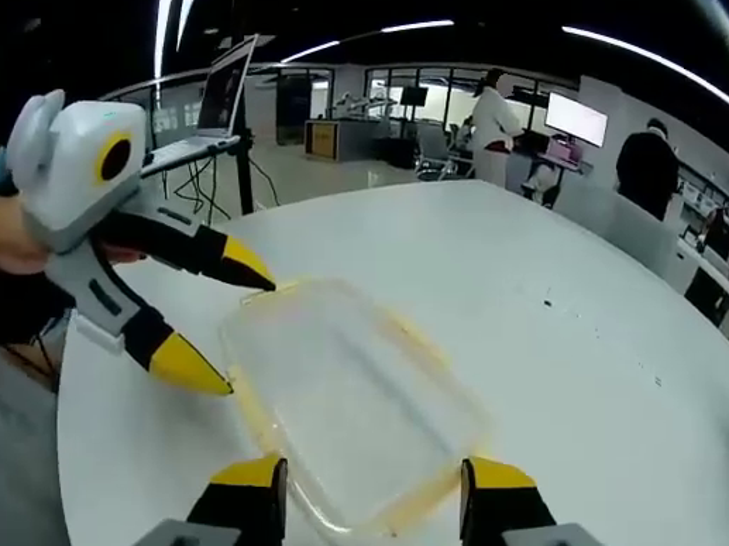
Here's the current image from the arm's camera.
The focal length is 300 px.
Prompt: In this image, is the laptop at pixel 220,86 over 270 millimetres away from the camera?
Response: yep

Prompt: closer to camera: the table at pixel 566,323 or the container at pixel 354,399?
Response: container

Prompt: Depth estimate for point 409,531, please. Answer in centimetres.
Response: 12.8

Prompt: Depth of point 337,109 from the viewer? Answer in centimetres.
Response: 458.2

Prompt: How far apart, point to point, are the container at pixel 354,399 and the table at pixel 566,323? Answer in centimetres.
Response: 31.1

